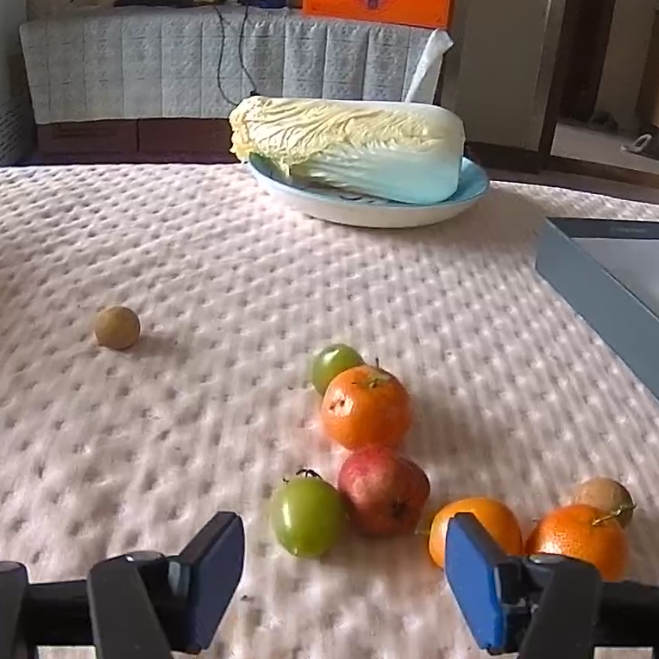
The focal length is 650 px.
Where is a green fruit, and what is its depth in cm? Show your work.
Position in the image: (309, 516)
Opposite edges: (277, 486), (335, 543)
Size in the image = √((335 − 277)² + (543 − 486)²) = 81 px
Actual size ≈ 3.0 cm
Distance from the camera = focal length × actual size / size in the image = 650 × 3.0 / 81 = 24.1 cm
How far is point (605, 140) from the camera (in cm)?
292.4
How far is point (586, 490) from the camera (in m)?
0.253
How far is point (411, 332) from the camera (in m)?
0.372
